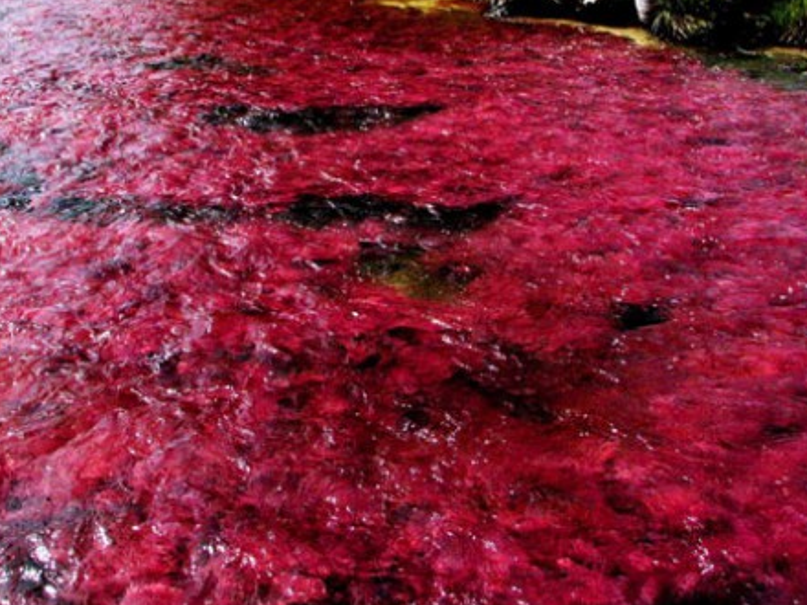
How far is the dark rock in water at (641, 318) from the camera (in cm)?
266.8
